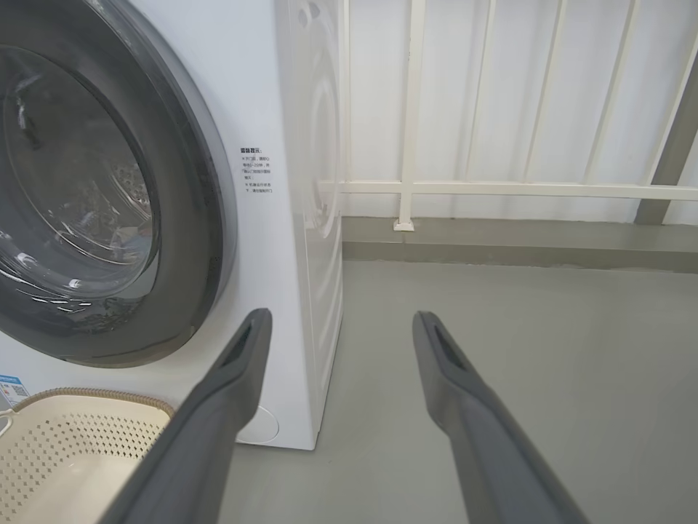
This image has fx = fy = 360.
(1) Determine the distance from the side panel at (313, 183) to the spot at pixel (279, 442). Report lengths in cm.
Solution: Estimated: 40.0 cm.
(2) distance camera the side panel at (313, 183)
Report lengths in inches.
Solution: About 18.5 in.
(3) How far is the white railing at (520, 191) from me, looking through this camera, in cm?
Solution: The white railing at (520, 191) sits about 116.5 cm away.
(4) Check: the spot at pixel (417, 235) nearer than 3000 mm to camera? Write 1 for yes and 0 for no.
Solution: 1
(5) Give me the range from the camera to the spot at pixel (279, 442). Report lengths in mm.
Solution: Close to 548 mm.
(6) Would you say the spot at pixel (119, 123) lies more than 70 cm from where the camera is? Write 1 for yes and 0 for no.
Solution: 0
